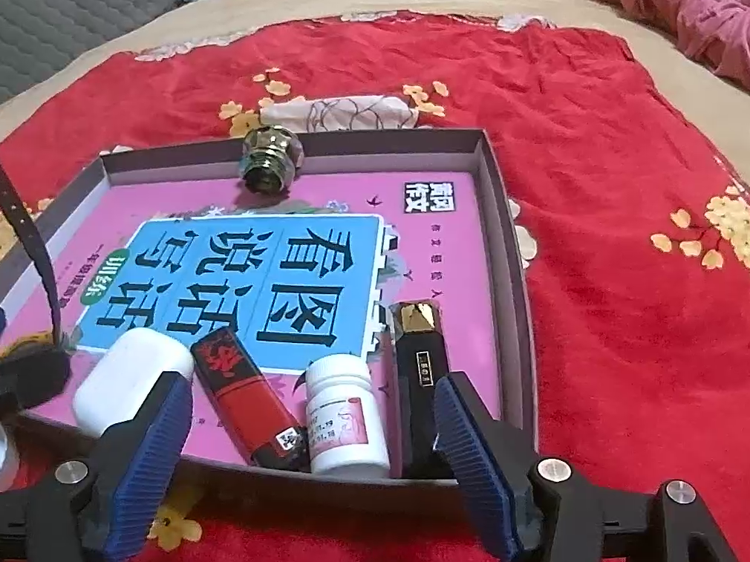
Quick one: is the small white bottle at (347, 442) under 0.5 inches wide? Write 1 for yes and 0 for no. 0
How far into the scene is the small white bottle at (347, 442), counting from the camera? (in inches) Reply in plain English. Depth: 5.6 inches.
